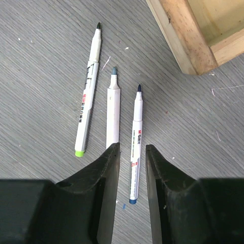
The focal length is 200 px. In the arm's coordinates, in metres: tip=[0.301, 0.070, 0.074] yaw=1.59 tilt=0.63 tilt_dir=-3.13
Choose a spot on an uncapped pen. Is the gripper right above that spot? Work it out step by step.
Uncapped pen: pixel (136, 128)
Going straight down, the gripper lands at: (132, 128)
Offset right in the picture ≈ 0.004 m
Offset up in the picture ≈ 0.001 m
Picture right, in the arm's axes = (cos(yaw), sin(yaw)) = (cos(1.59), sin(1.59)) = (-0.019, 1.000)
Picture up, in the arm's axes = (-sin(yaw), cos(yaw)) = (-1.000, -0.019)
Move = offset right × picture right + offset up × picture up = 0.004 × (-0.019, 1.000) + 0.001 × (-1.000, -0.019) = (-0.001, 0.004) m
Goal = tip + move = (0.301, 0.070) + (-0.001, 0.004) = (0.300, 0.074) m
Length of the move = √((-0.001)² + 0.004²) = 0.004 m
Lined up (within 0.02 m)? 0.004 < 0.02, so yes
